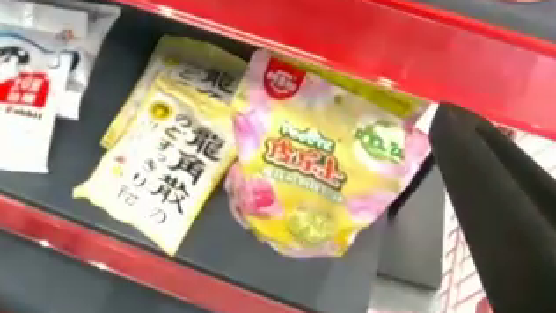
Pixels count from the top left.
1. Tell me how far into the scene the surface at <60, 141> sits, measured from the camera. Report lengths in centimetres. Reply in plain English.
In camera coordinates, the surface at <60, 141> has a depth of 64.9 centimetres.
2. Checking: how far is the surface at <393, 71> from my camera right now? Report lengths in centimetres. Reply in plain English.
Measured from the camera, the surface at <393, 71> is 27.0 centimetres away.
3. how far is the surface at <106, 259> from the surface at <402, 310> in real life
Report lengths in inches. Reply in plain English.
Between the surface at <402, 310> and the surface at <106, 259>, the distance is 30.2 inches.
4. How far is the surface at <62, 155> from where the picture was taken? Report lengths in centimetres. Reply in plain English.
The depth of the surface at <62, 155> is 64.1 centimetres.
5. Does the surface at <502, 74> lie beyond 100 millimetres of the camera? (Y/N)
Y.
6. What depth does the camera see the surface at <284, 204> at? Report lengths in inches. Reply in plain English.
The estimated depth of the surface at <284, 204> from the camera is 23.1 inches.
